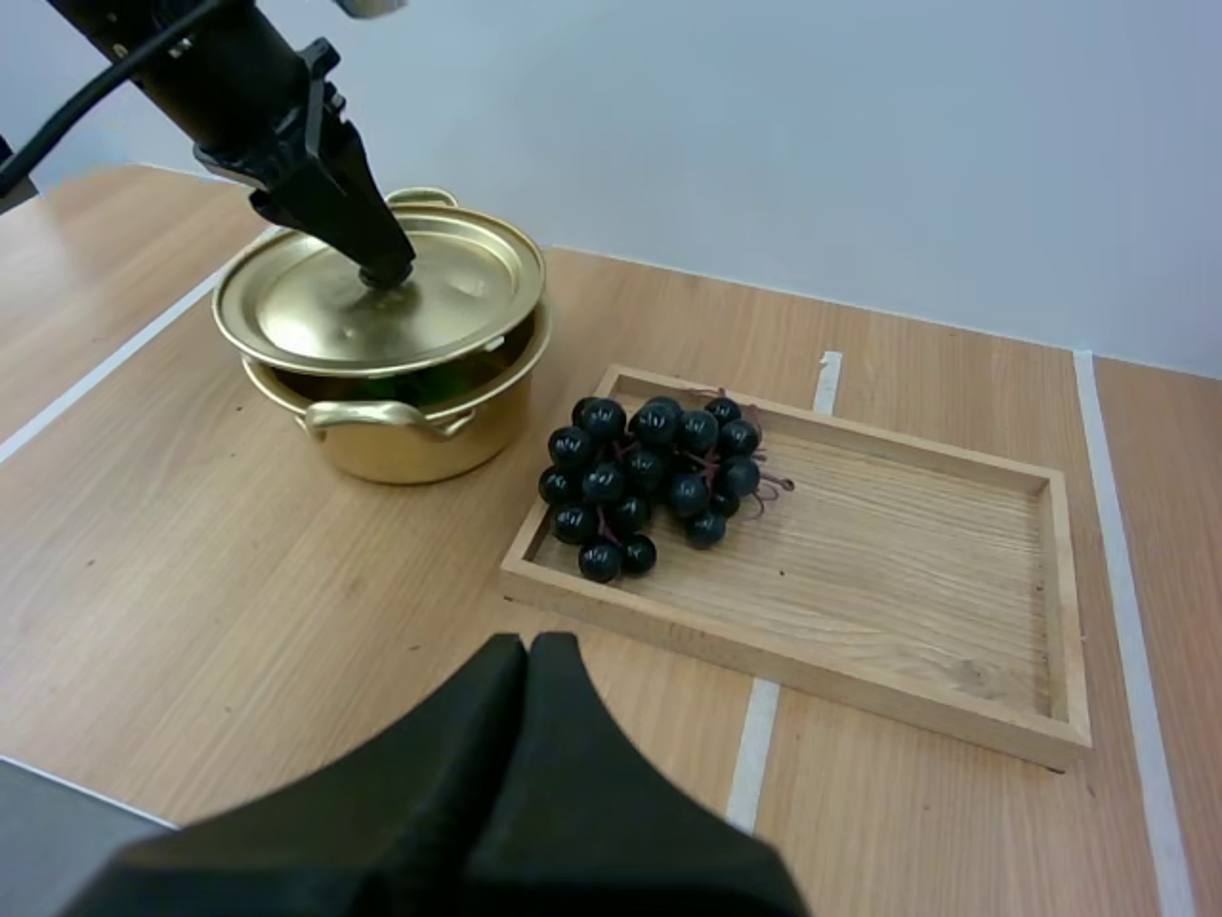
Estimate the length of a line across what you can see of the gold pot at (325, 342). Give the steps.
Actual size ≈ 15.0 cm
Opposite edges: (260, 391), (543, 292)
Apparent size = sqrt((543 - 260)^2 + (391 - 292)^2) = 300 px
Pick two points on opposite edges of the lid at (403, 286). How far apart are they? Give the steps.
Actual size ≈ 16.7 cm
Opposite edges: (225, 331), (540, 253)
Apparent size = sqrt((540 - 225)^2 + (331 - 253)^2) = 325 px
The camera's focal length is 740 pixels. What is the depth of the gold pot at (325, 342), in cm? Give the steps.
Distance from the camera = focal length * actual size / apparent size = 740 * 15.0 / 300 = 37.0 cm
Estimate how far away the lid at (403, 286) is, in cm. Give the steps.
Distance from the camera = focal length * actual size / apparent size = 740 * 16.7 / 325 = 38.0 cm
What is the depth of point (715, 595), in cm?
36.0
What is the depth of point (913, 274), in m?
0.510
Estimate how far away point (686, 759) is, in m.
0.315
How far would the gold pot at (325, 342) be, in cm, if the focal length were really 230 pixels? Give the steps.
Distance from the camera = focal length * actual size / apparent size = 230 * 15.0 / 300 = 11.5 cm
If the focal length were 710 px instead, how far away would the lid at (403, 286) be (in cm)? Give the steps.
Distance from the camera = focal length * actual size / apparent size = 710 * 16.7 / 325 = 36.5 cm
